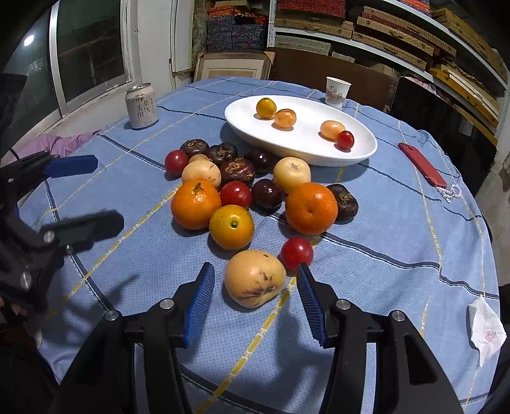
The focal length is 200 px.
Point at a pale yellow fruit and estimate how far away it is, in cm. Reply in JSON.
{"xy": [254, 273], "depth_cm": 11.8}
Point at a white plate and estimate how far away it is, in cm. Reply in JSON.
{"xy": [303, 143], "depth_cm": 28.0}
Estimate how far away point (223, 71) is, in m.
1.182
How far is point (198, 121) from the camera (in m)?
0.336
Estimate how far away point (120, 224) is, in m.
0.094
